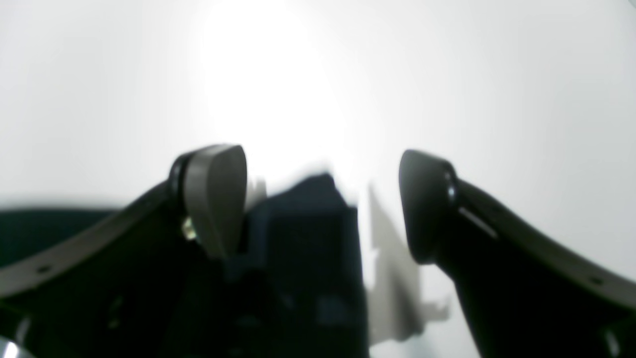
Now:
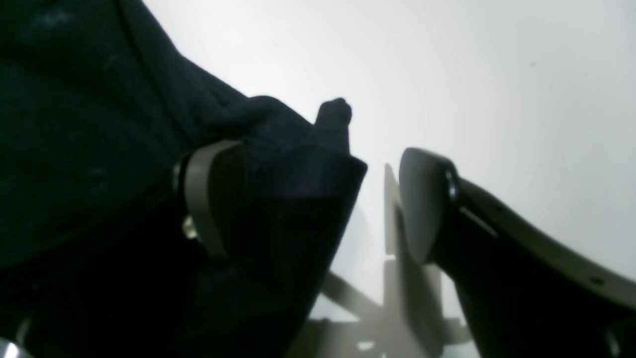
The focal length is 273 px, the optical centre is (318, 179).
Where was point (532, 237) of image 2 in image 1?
on the gripper
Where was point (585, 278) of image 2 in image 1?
on the gripper
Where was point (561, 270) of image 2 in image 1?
on the gripper
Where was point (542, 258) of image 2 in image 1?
on the gripper
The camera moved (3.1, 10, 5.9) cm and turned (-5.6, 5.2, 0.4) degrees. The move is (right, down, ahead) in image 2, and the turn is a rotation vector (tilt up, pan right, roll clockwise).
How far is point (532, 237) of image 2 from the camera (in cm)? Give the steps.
Same point in image 1: it moves with the camera, so can't triangulate
Depth by eye ≈ 6.0 cm
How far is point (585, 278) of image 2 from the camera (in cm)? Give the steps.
Same point in image 1: it moves with the camera, so can't triangulate
Depth by eye ≈ 4.9 cm
